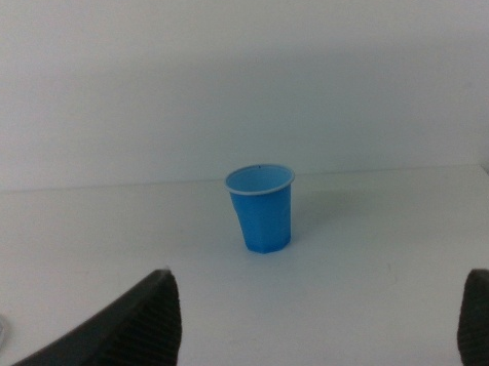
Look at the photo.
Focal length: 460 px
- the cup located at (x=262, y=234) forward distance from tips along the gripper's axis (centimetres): 32.2
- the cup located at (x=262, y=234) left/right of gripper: left
